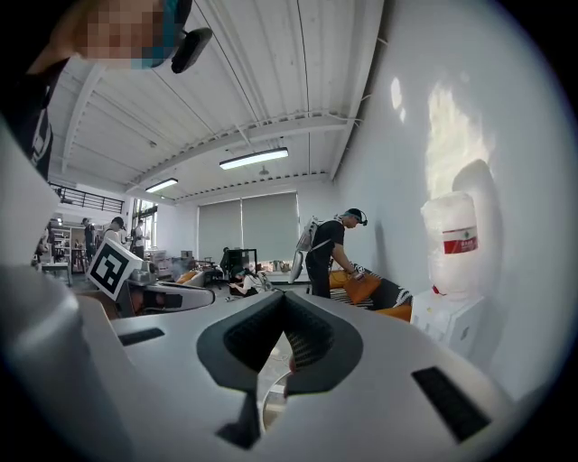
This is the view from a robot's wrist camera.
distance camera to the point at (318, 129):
165.8 centimeters
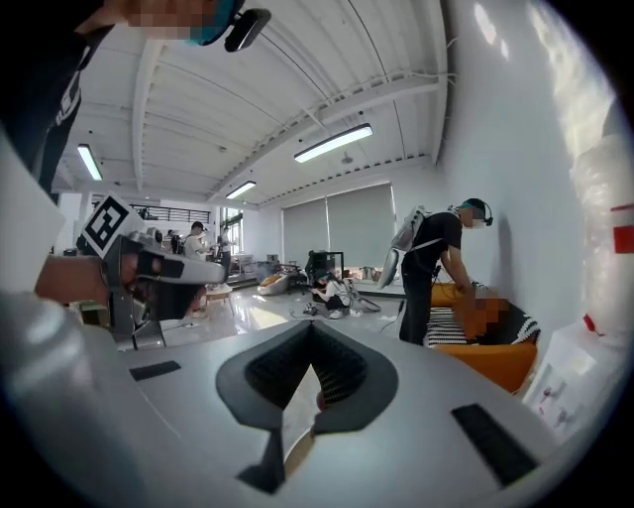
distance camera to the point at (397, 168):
276.0 centimeters
